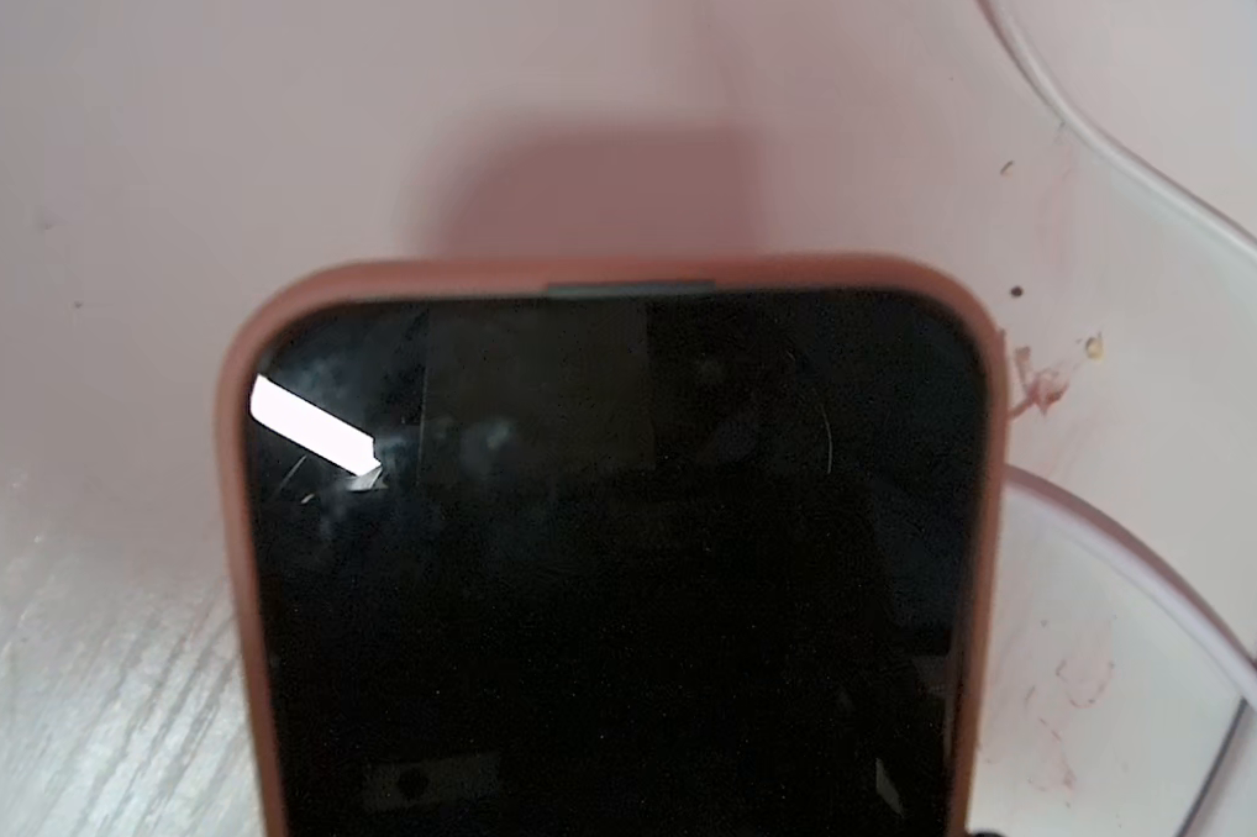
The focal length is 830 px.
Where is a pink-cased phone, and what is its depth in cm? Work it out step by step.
Pixel: (608, 570)
Endpoints: (247, 704), (981, 704)
Size in pixels = 981 − 247 = 734 px
Actual size ≈ 7.0 cm
Depth = focal length × actual size ÷ size in pixels = 830 × 7.0 ÷ 734 = 7.9 cm
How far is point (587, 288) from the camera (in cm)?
7.3
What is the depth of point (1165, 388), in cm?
14.0
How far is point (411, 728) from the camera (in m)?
0.078
